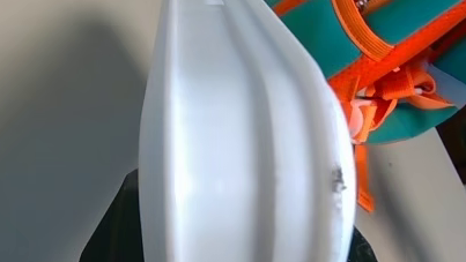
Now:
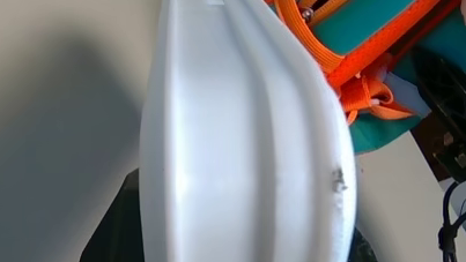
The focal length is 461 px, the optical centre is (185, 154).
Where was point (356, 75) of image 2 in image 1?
[397, 68]
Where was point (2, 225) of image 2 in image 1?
[61, 192]
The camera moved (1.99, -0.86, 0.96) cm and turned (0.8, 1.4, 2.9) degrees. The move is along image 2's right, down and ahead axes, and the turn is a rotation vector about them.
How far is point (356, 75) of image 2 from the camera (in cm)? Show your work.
Match in image 1: (397, 68)
Lens distortion: small
Corrected for the turn = (397, 68) rotated by (-0.8, -1.4, -2.9) degrees = (379, 65)
Disparity in x = 379 - 356 = 23 px
Pixels from centre = 379 - 185 = 194 px
Depth = (focal length · move right - pixels from centre · move ahead) / disparity = (461 · 1.99 - 194 · 0.96) / 23 = (917.39 - 186.24) / 23 = 731.15 / 23 = 31.8 cm
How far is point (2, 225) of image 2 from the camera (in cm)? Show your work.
Match in image 1: (61, 192)
Lens distortion: small
Corrected for the turn = (61, 192) rotated by (-0.8, -1.4, -2.9) degrees = (51, 205)
Disparity in x = 51 - 2 = 49 px
Pixels from centre = 51 - 185 = -134 px
Depth = (focal length · move right - pixels from centre · move ahead) / disparity = (461 · 1.99 - (-134) · 0.96) / 49 = (917.39 - (-128.64)) / 49 = 1046.03 / 49 = 21.3 cm
